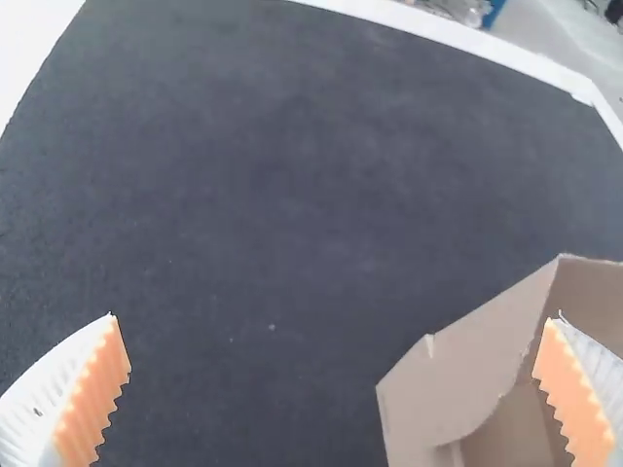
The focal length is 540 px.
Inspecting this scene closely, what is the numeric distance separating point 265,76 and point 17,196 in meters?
0.351

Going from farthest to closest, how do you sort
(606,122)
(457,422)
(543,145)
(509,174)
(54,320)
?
(606,122) → (543,145) → (509,174) → (54,320) → (457,422)

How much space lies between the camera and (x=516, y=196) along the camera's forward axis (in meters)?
0.663

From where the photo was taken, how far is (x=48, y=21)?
0.577m

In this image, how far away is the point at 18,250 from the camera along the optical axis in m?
0.370

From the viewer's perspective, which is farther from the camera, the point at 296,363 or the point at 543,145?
the point at 543,145

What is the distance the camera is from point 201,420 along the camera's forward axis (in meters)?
0.346

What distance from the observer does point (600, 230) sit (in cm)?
69.8

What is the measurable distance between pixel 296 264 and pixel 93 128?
9.88 inches

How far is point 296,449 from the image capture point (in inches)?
14.07

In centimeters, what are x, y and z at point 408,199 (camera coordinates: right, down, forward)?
(7.8, -4.7, 57.6)

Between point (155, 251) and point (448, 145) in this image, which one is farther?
point (448, 145)

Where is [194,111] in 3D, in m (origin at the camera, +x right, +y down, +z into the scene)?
(-0.153, -0.143, 0.551)

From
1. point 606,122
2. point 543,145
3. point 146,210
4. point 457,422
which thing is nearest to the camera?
point 457,422

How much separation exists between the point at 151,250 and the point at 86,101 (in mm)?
215

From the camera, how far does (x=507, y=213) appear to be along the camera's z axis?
0.630m

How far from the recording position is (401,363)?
14.66 inches

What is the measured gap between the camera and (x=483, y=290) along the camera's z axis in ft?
1.727

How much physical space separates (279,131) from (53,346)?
344 millimetres

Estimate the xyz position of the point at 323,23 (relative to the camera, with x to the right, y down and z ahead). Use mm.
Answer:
(-19, -350, 795)

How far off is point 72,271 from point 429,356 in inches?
10.94

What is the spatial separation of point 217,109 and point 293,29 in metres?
0.258

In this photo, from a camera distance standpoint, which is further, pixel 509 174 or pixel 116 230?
pixel 509 174
